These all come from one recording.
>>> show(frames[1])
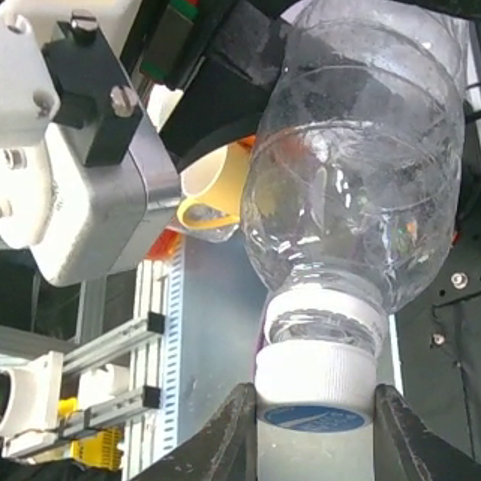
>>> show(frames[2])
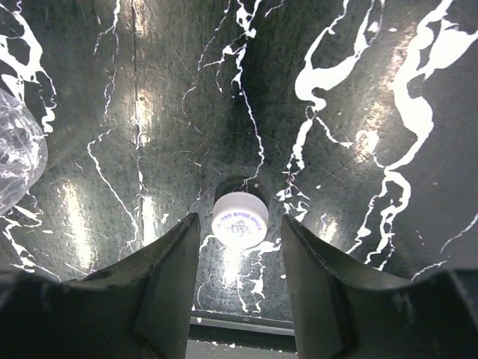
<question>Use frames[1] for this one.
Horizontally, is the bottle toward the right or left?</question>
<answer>Right.</answer>
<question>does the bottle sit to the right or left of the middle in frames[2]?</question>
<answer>Left.</answer>
